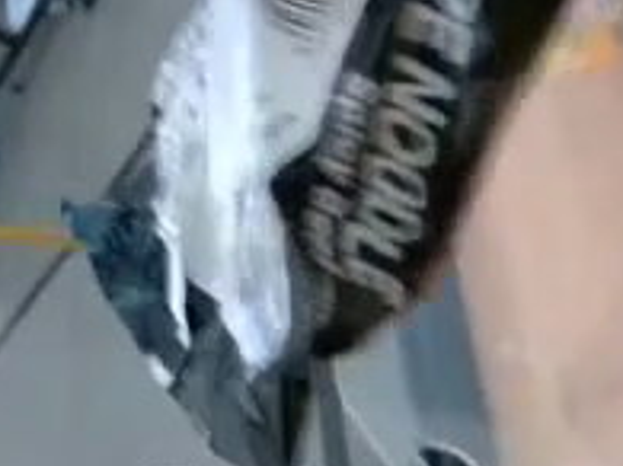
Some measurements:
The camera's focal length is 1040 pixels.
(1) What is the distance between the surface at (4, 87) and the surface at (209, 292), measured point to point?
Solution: 14.6 ft.
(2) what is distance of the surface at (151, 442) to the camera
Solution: 8.1 ft.
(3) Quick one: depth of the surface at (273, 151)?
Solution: 0.5 ft.
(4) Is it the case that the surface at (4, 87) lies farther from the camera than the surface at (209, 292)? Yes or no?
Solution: Yes.
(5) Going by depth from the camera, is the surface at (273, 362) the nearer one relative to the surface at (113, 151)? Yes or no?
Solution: Yes.
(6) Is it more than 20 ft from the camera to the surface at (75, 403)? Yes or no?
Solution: No.
